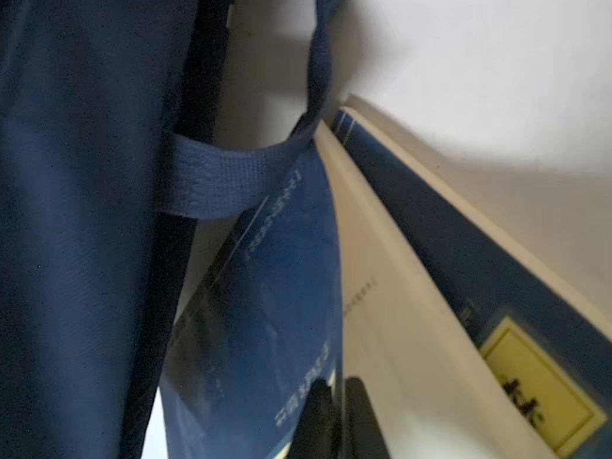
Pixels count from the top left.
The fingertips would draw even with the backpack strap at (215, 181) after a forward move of 2.2 in.
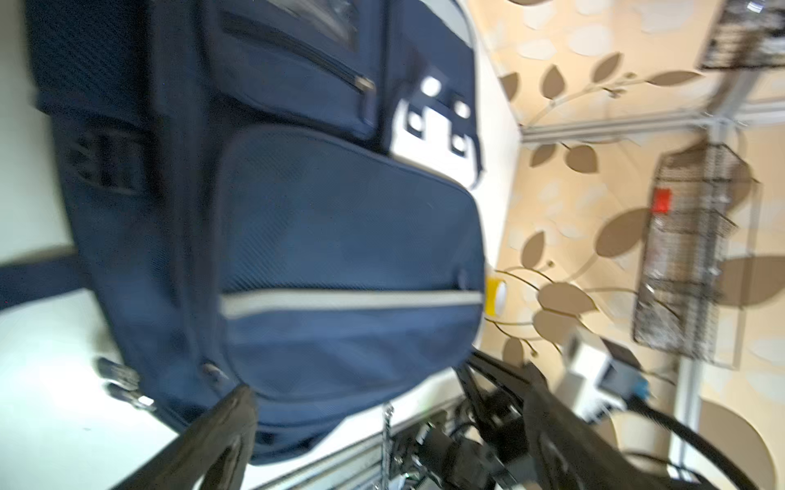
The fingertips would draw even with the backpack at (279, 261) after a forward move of 3.1 in.
